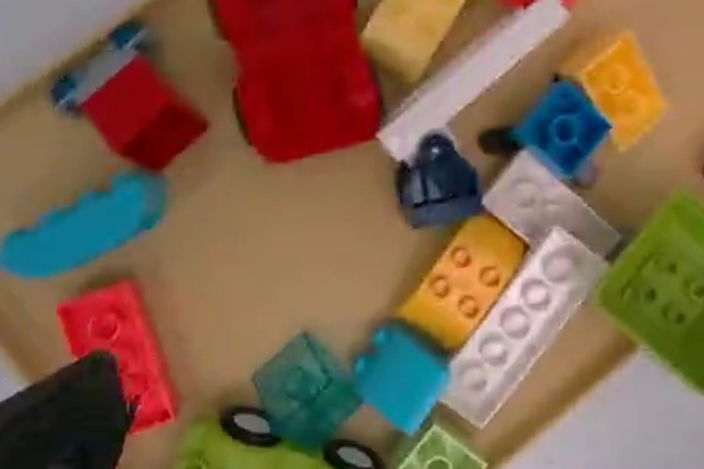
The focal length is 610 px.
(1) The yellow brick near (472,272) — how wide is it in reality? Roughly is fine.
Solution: 3 cm wide.
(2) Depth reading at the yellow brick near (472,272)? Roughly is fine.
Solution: It's roughly 27 cm from the lens.
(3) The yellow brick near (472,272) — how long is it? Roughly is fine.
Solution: Around 6 cm, longest side.
